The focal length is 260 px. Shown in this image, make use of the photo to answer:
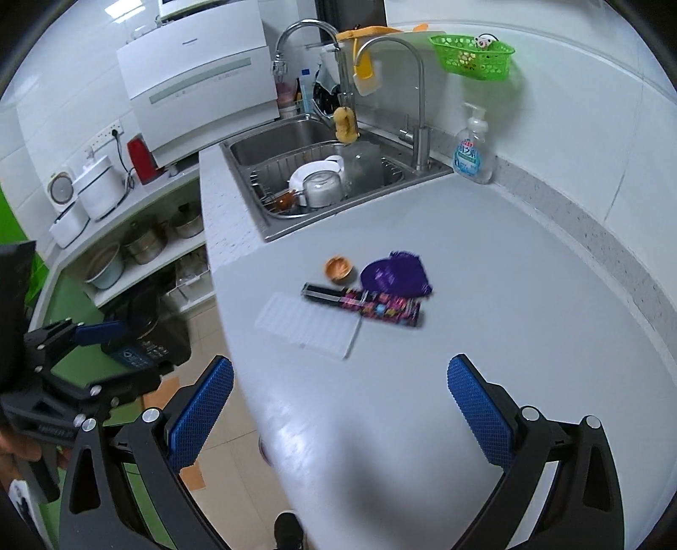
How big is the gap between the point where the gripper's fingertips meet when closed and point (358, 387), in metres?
0.113

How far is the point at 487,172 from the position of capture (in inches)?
16.00

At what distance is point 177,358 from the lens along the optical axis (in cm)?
113.2

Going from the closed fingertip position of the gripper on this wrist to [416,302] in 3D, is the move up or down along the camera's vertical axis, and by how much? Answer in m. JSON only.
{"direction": "up", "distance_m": 0.022}

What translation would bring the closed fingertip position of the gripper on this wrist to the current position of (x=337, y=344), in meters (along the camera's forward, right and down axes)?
(0.126, -0.005, 0.020)

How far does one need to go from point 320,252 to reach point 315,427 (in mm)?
220

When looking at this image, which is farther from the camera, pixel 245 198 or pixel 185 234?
pixel 185 234

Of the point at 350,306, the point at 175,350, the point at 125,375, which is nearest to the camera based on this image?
the point at 125,375

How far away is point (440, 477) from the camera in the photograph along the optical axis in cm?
16.3

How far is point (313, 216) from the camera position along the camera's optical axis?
0.393m

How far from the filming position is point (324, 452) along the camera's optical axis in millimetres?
191

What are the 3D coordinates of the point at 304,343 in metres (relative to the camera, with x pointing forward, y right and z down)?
(0.260, -0.037, 0.057)

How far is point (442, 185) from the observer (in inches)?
16.90

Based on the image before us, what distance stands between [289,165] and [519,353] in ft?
2.166

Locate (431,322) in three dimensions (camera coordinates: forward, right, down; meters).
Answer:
(0.260, 0.094, 0.036)

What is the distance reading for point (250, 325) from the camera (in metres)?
0.283

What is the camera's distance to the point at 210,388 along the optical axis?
0.272ft

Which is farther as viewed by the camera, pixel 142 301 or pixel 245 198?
pixel 142 301

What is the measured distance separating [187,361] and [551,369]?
4.777 ft

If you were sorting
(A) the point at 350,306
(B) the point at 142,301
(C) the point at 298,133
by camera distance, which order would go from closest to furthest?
(A) the point at 350,306
(C) the point at 298,133
(B) the point at 142,301

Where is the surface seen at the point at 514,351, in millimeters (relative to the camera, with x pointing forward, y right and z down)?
(222, 180, 66)

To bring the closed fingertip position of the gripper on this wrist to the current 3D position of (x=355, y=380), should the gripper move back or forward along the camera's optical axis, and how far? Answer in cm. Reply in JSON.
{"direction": "forward", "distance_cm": 10.1}

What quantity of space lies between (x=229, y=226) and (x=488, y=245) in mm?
417

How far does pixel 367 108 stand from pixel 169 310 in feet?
4.215

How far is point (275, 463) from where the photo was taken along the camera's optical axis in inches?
7.33

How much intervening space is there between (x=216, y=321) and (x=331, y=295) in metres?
1.258

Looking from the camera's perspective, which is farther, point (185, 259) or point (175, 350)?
point (185, 259)
